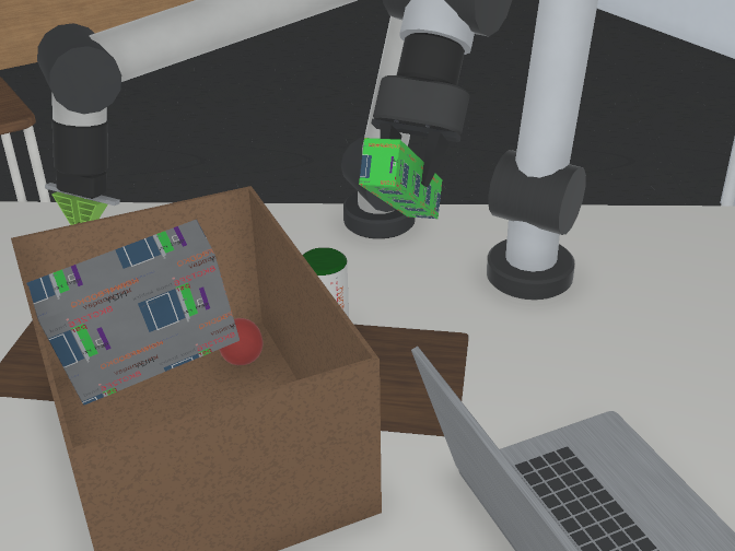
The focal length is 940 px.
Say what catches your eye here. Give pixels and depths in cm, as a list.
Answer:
- box (398, 178): 88.9 cm

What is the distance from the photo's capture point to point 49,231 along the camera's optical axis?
1.14 meters

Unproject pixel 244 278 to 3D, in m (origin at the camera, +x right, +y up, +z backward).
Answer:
(-0.169, -0.004, -1.295)

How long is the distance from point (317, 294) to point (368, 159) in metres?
0.22

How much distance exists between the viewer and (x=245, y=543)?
0.98 m

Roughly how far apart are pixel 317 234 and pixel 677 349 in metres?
0.60

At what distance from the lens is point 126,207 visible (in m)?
1.64

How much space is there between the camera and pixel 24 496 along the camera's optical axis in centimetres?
108.2

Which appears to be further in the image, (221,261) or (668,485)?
(221,261)

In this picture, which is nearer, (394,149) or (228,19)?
(394,149)

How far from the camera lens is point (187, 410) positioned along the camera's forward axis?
119.3 cm

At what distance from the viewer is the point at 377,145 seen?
887 mm

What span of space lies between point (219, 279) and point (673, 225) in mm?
833

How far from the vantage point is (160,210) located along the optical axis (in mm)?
1189

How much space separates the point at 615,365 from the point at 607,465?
20.4 cm

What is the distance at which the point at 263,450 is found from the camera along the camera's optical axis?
0.92m

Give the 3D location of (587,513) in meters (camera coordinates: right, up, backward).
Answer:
(0.242, -0.262, -1.024)

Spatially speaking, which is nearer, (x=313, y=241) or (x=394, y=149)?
(x=394, y=149)
